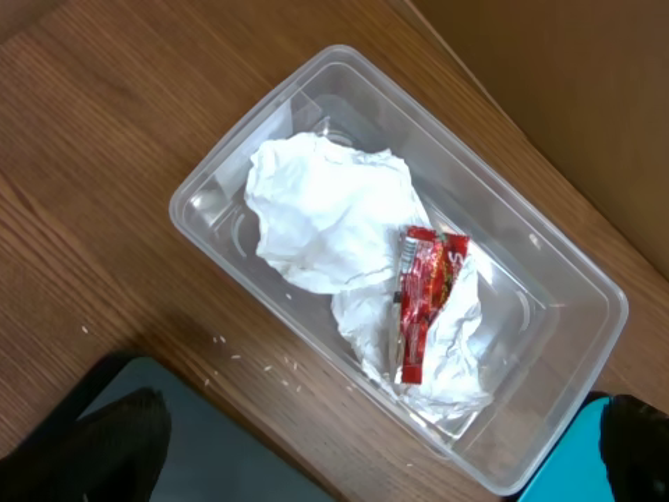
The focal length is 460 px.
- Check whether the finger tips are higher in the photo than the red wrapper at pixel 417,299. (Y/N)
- N.
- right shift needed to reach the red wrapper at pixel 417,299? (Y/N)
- Y.
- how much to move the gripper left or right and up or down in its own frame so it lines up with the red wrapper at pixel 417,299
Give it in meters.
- You'd move 0.03 m right and 0.13 m down.
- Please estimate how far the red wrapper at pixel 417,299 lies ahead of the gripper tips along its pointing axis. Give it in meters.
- I'd say 0.26 m.
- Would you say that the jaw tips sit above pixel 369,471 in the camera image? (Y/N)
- Y.
